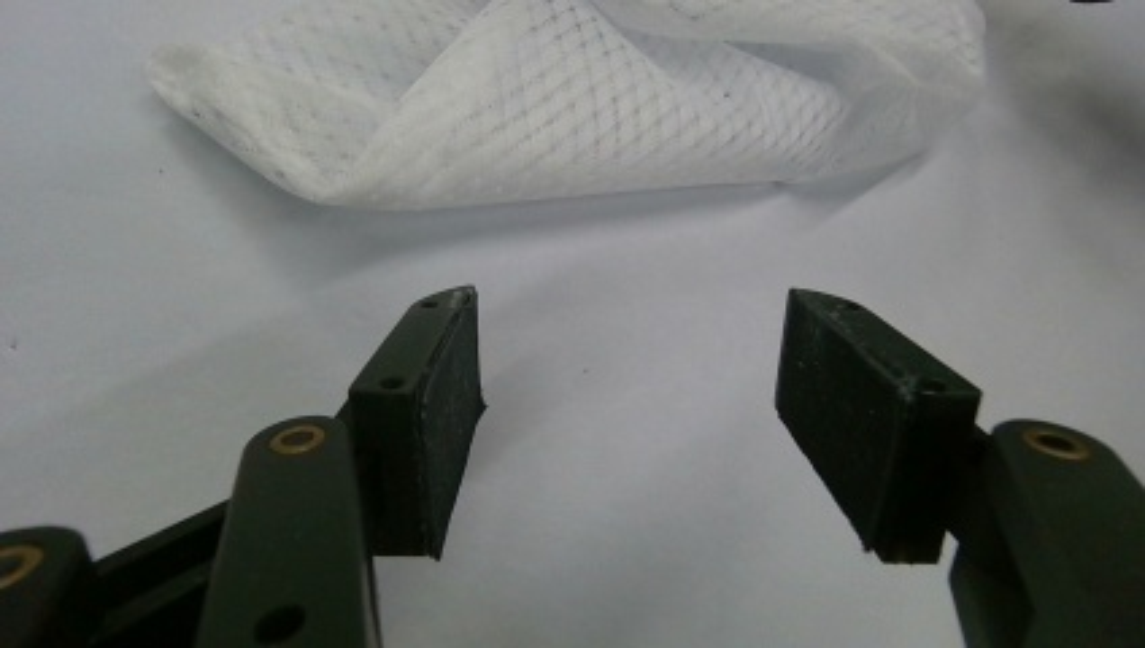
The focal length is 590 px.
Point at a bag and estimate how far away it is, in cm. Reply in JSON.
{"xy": [581, 101], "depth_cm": 14.7}
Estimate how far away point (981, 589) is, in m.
0.066
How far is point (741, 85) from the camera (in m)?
0.169
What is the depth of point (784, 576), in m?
0.144
